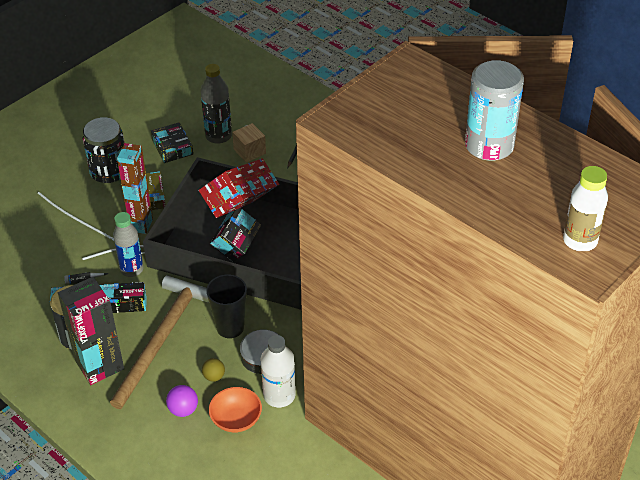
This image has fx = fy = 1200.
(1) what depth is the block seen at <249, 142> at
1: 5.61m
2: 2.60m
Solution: 2: 2.60m
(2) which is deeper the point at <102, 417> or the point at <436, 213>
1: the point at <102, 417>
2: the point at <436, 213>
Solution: 1: the point at <102, 417>
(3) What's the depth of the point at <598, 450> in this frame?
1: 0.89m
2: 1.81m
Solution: 2: 1.81m
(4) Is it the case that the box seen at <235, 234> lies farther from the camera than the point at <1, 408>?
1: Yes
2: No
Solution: 2: No
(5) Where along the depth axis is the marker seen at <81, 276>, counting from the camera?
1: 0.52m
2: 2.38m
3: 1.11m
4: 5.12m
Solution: 2: 2.38m
